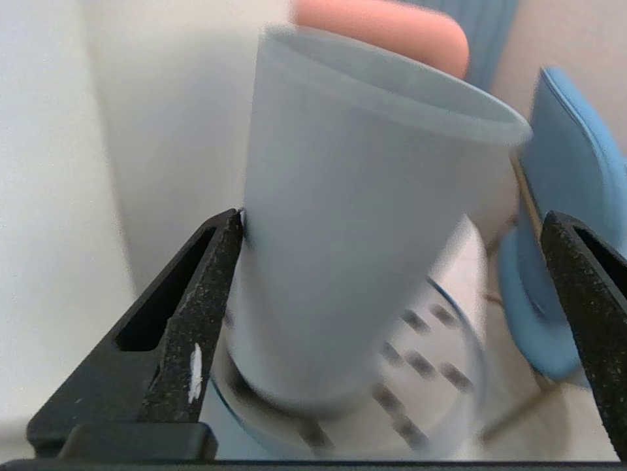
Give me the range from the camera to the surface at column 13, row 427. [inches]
The surface at column 13, row 427 sits about 7.8 in away.
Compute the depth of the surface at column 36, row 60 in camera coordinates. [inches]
The depth is 4.4 in.
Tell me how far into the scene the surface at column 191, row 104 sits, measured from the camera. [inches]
Somewhere near 5.5 in.
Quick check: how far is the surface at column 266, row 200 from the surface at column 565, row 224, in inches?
The distance is about 3.4 in.
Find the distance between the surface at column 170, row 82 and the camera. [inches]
Roughly 5.2 in.
